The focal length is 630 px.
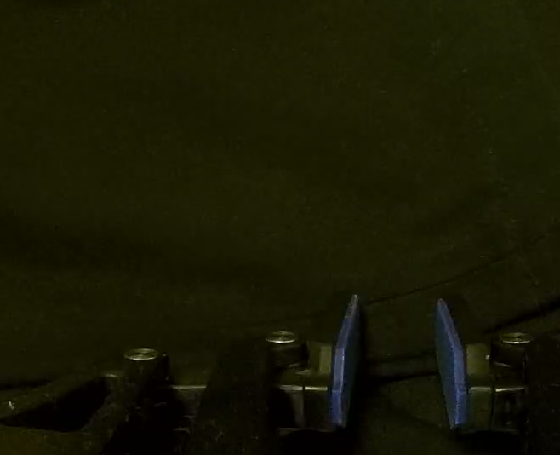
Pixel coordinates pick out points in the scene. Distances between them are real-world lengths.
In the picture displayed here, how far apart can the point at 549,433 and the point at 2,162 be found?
13.4cm

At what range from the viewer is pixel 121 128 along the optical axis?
0.14 meters

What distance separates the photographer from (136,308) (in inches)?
5.26

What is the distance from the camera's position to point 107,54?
14.9cm

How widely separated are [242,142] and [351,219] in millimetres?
30

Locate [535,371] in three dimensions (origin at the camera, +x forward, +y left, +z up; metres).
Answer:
(0.082, -0.036, -0.021)

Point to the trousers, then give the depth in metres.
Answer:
(224, 80), 0.144 metres

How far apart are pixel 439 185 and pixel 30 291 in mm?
97

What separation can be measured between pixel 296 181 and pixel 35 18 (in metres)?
0.09

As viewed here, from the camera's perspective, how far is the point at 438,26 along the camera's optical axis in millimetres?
138

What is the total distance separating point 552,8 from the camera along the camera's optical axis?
13.5cm

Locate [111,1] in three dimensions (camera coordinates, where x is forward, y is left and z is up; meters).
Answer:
(0.151, 0.045, 0.057)

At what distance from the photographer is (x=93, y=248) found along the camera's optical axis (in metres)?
0.14

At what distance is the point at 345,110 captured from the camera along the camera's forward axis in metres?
0.14

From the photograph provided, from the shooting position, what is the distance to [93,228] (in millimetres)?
138
